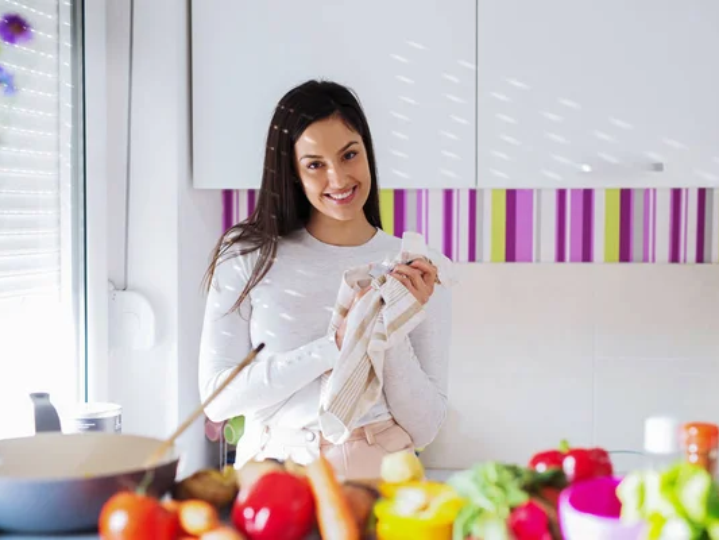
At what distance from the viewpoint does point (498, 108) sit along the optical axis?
2.50 meters

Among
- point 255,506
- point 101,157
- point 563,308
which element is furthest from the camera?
point 563,308

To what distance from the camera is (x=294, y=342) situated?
6.09 feet

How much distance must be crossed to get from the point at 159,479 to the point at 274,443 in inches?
27.9

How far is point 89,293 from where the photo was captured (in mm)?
2397

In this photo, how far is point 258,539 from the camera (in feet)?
3.27

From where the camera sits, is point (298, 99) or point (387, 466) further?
point (298, 99)

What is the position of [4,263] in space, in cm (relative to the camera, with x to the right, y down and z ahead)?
(-73, -1, 203)

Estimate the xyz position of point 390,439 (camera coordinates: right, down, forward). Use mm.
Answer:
(57, 313, 1835)

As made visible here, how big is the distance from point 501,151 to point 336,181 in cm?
81

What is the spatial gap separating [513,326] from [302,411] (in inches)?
46.7

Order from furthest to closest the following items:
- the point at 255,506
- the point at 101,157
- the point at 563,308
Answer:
the point at 563,308 > the point at 101,157 > the point at 255,506

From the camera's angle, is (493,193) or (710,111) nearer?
(710,111)

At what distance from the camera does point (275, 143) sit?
188cm

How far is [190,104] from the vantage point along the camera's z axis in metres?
2.58

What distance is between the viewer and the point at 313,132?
1.86 m

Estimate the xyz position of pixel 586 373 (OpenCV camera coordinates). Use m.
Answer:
(0.65, 0.30, 2.84)

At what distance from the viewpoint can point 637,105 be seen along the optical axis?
2.47m

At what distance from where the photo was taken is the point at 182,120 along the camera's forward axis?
8.26ft

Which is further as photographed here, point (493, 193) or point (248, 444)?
point (493, 193)

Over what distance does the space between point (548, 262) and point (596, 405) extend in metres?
0.43

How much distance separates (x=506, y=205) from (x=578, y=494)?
1987 mm

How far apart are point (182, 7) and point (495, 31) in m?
0.79
